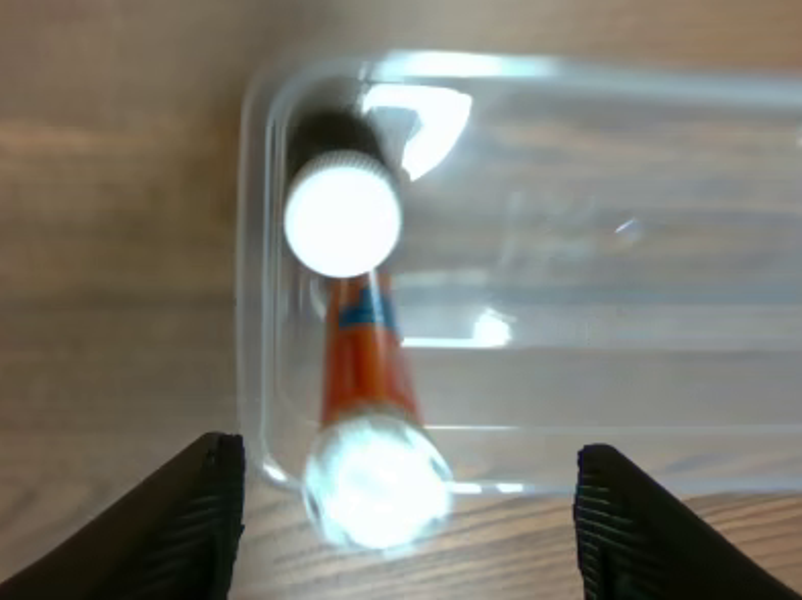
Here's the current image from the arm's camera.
<question>pointing at the white cap near 343,198: required horizontal and vertical move
Measure in metres. Tell me briefly.</question>
<answer>Go 0.015 metres left and 0.008 metres up.</answer>
<question>How far ahead along the tool axis is the white cap near 343,198 from the TCP? Measure in metres. Tell me briefly.</question>
<answer>I'd say 0.080 metres.</answer>
